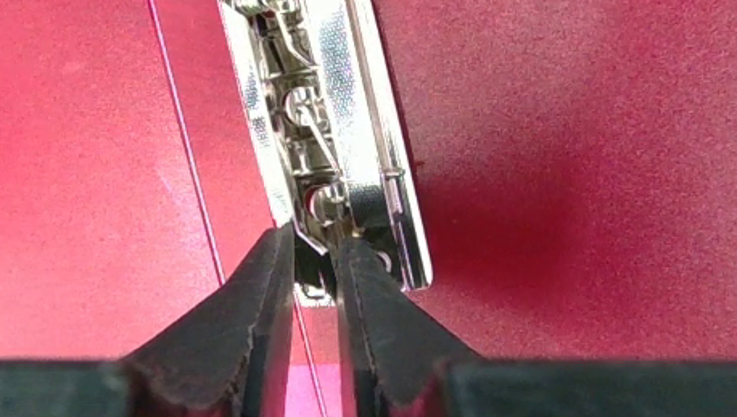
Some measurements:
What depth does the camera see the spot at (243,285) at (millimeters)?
roughly 109 millimeters
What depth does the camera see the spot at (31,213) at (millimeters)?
roughly 188 millimeters
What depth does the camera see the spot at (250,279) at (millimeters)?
roughly 111 millimeters
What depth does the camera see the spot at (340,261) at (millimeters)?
roughly 127 millimeters
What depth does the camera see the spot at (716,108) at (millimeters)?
roughly 122 millimeters
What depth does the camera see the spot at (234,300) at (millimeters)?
roughly 102 millimeters
